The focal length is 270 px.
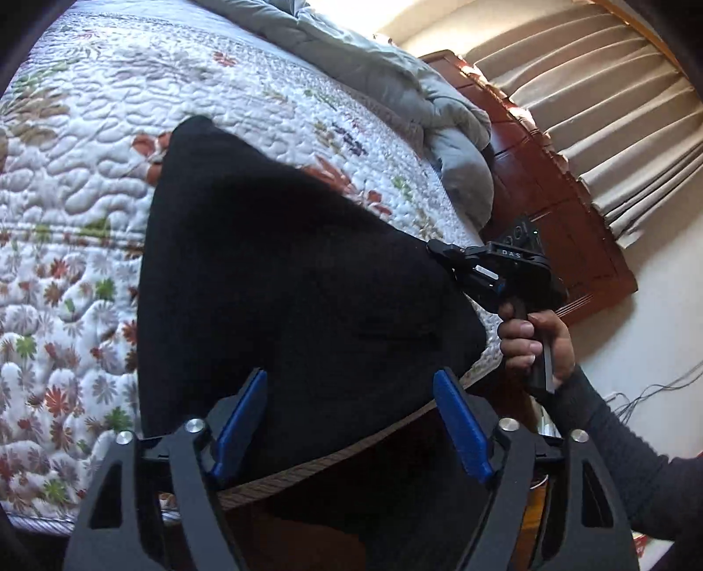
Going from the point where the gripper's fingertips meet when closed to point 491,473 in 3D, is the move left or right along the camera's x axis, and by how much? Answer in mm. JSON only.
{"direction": "right", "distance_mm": 39}

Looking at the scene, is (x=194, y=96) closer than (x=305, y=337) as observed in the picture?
No

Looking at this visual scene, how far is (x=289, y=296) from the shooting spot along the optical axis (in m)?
0.160

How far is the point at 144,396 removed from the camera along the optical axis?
0.085m

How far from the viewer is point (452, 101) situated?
0.762m

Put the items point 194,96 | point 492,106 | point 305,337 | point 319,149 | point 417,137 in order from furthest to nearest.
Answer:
point 492,106 > point 417,137 > point 319,149 > point 194,96 > point 305,337

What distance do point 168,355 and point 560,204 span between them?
129.9 centimetres

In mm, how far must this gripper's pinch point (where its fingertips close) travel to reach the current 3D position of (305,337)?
40

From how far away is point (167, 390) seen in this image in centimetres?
9.3

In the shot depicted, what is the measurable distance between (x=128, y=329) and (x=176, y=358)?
0.034 meters

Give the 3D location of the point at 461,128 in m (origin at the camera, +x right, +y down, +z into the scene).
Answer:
(0.429, -0.663, 0.835)

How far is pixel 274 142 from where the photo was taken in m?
0.248

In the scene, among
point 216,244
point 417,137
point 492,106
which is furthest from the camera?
point 492,106

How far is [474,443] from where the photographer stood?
0.071m

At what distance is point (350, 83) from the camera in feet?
2.124

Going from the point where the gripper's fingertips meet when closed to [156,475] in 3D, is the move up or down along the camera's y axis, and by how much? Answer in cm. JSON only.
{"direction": "down", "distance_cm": 1.9}

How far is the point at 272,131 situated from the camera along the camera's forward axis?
0.254 meters

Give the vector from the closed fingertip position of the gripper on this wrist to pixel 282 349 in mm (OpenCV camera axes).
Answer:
(-38, -6, 14)

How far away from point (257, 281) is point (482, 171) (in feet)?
3.093

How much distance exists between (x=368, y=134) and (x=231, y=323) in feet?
1.806

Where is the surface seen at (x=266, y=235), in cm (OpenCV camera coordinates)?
(-5.5, -4.1, 16.4)

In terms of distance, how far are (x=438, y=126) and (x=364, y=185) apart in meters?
0.685

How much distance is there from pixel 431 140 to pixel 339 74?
15.09 inches

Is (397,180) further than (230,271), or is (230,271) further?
(397,180)

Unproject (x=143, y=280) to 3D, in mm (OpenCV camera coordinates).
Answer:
(-105, -9, 106)

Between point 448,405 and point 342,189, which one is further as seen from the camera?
point 342,189

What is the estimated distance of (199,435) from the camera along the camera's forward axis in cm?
6.4
